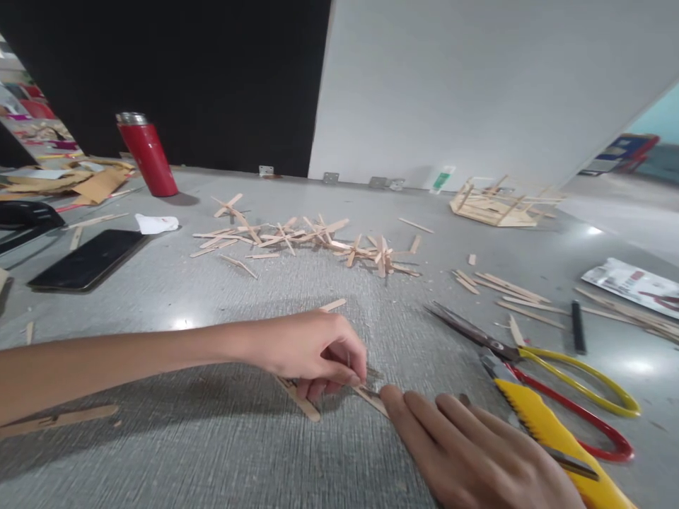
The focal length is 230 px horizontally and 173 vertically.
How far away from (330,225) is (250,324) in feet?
0.984

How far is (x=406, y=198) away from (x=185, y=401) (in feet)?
2.472

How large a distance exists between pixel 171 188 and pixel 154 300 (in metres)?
0.412

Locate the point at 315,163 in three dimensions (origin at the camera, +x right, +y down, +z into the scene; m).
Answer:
(-0.079, -0.387, 0.726)

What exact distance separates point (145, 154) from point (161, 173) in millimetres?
52

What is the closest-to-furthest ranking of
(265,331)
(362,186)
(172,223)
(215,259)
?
(265,331) < (215,259) < (172,223) < (362,186)

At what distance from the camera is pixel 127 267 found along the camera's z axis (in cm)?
29.9

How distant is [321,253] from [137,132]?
0.482 m

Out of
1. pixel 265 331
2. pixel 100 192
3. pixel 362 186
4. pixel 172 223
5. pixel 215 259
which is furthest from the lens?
pixel 362 186

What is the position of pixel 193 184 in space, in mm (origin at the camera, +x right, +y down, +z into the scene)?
(-414, -267, 586)

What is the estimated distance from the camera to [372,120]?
643 millimetres

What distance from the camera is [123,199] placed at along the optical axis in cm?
45.1

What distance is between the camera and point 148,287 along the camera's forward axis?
27.7 centimetres

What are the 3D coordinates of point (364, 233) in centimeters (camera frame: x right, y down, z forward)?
(5.0, -6.0, 51.1)

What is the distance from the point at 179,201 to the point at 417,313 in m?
0.581

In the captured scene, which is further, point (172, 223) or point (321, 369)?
point (172, 223)

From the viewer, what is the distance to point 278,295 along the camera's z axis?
1.033 ft

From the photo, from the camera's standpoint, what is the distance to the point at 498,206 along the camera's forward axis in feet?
2.422

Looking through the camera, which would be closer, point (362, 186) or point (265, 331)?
point (265, 331)

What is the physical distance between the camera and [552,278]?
0.477 metres

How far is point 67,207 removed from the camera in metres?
0.384

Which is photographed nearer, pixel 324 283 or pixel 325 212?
pixel 324 283

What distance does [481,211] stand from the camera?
680 millimetres
